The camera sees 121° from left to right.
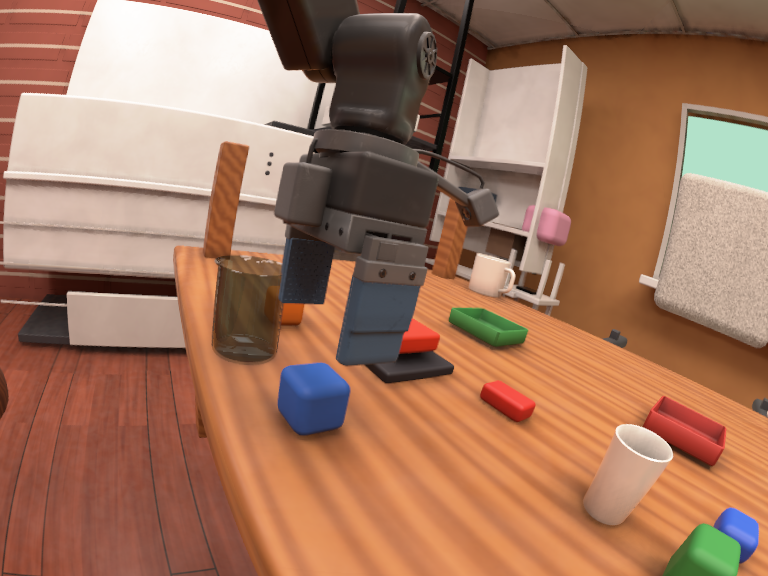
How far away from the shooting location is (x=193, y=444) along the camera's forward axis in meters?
1.176

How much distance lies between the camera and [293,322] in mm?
445

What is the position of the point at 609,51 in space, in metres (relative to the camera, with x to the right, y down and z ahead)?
(1.893, -1.985, 2.184)

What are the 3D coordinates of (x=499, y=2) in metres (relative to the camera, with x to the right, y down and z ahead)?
(0.980, -2.422, 2.311)

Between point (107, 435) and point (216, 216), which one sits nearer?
point (216, 216)

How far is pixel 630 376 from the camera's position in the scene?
1.736 ft

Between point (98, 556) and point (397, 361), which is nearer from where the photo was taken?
point (397, 361)

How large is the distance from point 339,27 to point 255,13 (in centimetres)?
270.7

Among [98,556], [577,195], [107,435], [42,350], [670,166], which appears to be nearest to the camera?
[98,556]

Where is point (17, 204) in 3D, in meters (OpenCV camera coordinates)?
(-1.742, -0.397, 1.065)

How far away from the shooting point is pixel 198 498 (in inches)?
36.94

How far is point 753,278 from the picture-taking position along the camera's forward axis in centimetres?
78.9

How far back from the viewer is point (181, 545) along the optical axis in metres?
0.742

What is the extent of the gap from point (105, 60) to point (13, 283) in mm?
1631

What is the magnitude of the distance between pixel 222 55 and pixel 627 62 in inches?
120.81

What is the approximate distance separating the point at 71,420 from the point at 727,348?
11.441 feet

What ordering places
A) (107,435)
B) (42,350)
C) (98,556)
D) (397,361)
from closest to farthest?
(397,361), (98,556), (107,435), (42,350)

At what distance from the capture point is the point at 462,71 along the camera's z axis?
312.7 centimetres

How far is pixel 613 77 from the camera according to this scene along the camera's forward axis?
7.210 feet

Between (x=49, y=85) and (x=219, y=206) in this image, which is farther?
(x=49, y=85)

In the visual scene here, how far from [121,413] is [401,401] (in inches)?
57.03

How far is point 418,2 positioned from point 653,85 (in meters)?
2.163

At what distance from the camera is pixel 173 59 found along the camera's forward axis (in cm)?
176.9
